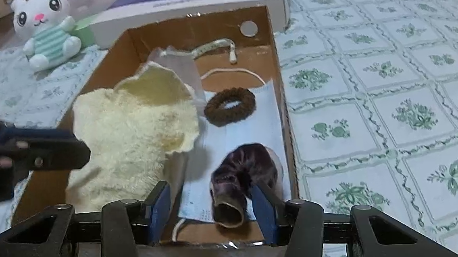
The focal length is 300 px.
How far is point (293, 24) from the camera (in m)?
0.463
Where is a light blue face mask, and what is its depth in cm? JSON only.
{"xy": [252, 120], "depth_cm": 31.0}
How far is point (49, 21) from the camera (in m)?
0.505
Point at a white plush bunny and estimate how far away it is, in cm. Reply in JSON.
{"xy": [46, 31], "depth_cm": 50.8}
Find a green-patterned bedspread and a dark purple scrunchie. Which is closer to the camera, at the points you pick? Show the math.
Green-patterned bedspread: pixel (413, 100), depth ≈ 28.3 cm
Dark purple scrunchie: pixel (240, 174), depth ≈ 21.8 cm
Depths: 21.8 < 28.3
Closer to the camera: dark purple scrunchie
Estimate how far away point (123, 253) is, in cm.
6.5
